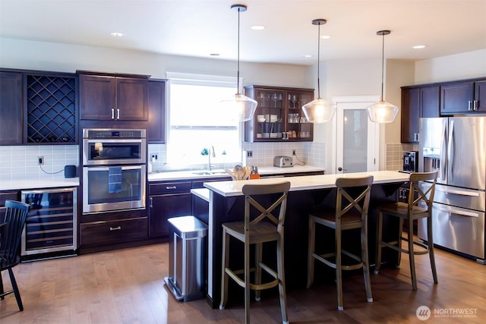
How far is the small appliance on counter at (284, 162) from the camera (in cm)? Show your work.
Opposite edges: (273, 161), (293, 161)
Actual span ≈ 34.1 cm
Span in the image = 293 - 273 = 20 px
Focal length ≈ 370 px
Distance = focal length * actual span / span in the image = 370 * 34.1 / 20 = 630.9 cm
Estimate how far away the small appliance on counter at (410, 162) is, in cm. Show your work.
Opposite edges: (410, 151), (410, 172)
Actual span ≈ 31.7 cm
Span in the image = 172 - 151 = 21 px
Distance = focal length * actual span / span in the image = 370 * 31.7 / 21 = 558.5 cm
